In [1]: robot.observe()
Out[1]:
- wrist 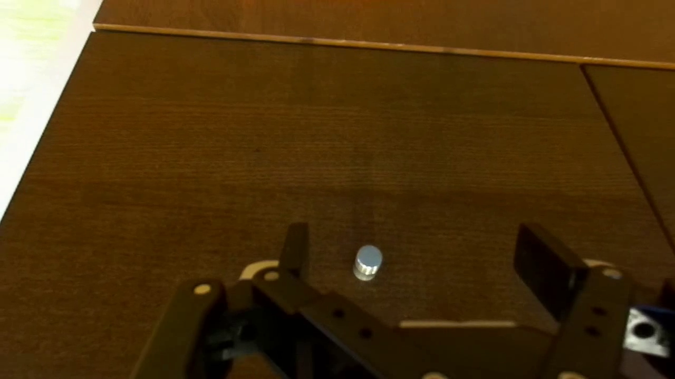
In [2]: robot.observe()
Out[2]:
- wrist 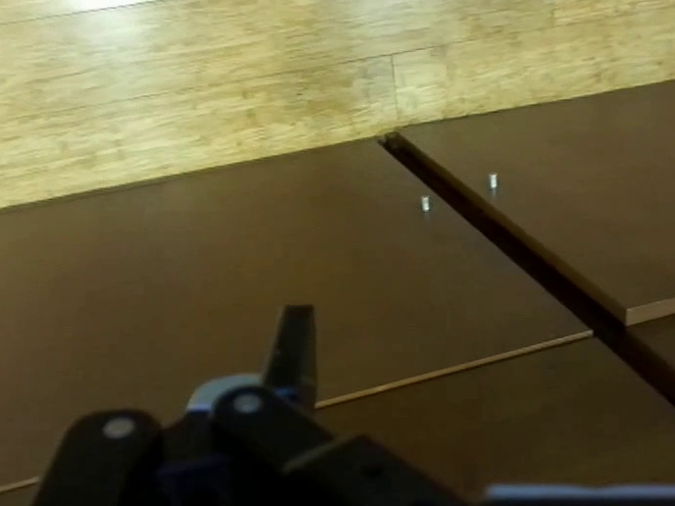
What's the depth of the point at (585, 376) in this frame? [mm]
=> 539 mm
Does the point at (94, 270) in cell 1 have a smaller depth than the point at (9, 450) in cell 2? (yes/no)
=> yes
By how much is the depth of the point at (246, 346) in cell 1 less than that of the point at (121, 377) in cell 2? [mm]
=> 523 mm
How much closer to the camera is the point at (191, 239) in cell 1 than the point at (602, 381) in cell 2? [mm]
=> 337 mm
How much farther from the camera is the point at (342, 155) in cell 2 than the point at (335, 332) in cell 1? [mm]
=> 1087 mm
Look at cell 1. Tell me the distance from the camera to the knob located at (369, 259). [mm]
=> 182 mm
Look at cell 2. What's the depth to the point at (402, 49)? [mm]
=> 1214 mm
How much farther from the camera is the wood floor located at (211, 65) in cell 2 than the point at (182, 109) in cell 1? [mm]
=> 918 mm
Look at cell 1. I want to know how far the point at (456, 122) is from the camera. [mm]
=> 251 mm
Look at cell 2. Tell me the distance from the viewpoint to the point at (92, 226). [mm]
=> 1026 mm
